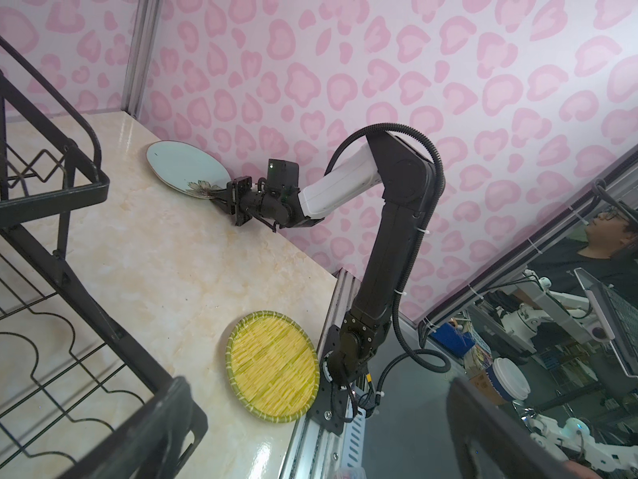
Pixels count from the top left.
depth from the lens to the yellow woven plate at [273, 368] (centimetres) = 46
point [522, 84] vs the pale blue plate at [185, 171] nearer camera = point [522, 84]
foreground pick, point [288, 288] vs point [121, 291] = point [121, 291]
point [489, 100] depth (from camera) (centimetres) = 56
